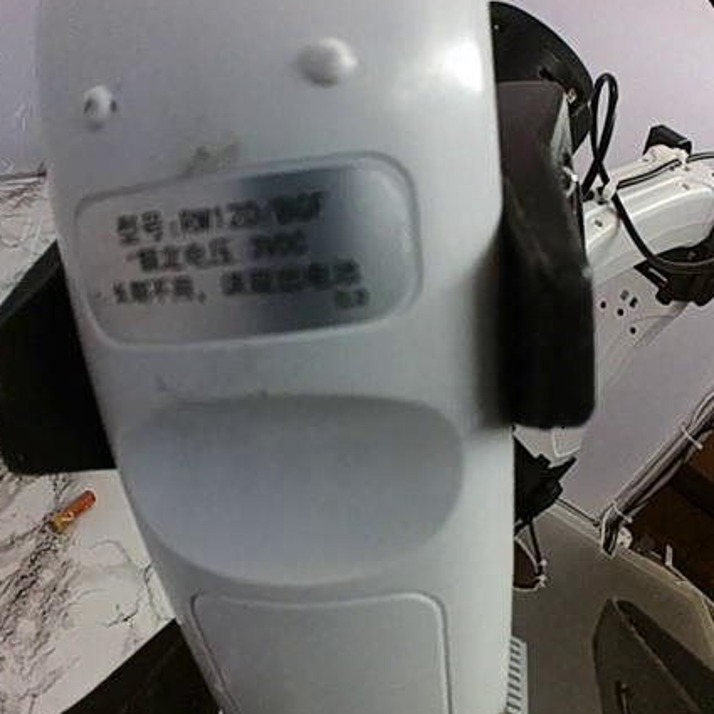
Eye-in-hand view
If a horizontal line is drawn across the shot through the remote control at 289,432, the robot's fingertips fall below it.
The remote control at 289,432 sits 6.0 centimetres from the gripper's fingertips.
